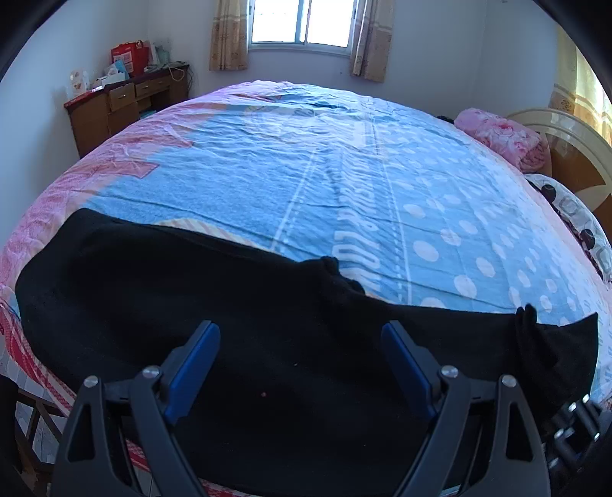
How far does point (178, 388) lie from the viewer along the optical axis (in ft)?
0.211

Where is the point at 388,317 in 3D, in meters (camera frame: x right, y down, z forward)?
(0.060, 0.037, 0.147)

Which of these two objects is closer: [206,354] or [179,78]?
[206,354]

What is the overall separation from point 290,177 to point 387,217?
0.130 m

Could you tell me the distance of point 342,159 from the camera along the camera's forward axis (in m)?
0.340

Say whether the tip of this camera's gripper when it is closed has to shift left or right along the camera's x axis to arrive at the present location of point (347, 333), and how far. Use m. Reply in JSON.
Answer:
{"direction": "right", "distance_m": 0.032}

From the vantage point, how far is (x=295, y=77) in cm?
164.3

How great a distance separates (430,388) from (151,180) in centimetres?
33.3

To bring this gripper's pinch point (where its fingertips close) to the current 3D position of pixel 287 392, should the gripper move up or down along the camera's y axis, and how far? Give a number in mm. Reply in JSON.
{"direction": "down", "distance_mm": 38}

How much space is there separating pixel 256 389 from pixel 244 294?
6.2 cm

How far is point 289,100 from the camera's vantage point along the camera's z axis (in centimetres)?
67.0

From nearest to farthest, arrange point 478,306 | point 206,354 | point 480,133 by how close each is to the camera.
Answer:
1. point 206,354
2. point 478,306
3. point 480,133

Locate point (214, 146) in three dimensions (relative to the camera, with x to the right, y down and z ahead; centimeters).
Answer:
(-14.0, -19.1, 33.8)

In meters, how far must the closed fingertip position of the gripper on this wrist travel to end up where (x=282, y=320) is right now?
0.018

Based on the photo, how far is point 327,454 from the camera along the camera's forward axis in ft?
0.319

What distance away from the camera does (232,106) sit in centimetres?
48.1

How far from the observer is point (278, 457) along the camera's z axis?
0.311 feet

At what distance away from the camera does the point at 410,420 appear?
0.106m

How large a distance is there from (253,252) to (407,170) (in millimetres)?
328

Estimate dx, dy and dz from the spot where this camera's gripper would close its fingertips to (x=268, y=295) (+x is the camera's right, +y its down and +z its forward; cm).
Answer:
(-1.9, -1.2, 2.2)

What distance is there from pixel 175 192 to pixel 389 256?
240mm

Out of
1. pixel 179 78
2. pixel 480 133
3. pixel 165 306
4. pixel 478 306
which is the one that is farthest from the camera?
pixel 179 78

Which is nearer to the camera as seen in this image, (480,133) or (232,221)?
(232,221)

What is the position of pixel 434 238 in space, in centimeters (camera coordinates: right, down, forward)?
(15.6, -2.7, 23.6)

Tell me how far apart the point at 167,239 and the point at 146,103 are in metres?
2.230

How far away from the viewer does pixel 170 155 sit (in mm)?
300

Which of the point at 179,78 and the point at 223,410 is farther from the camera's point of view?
the point at 179,78
